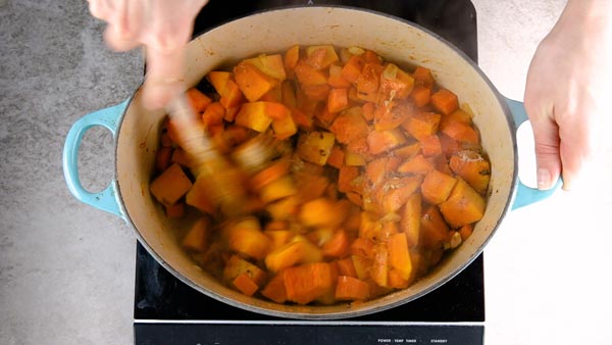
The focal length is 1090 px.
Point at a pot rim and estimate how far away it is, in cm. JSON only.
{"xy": [374, 302], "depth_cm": 88.2}
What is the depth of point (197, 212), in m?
0.948
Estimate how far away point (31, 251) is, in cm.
99.6
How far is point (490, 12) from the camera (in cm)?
106.0
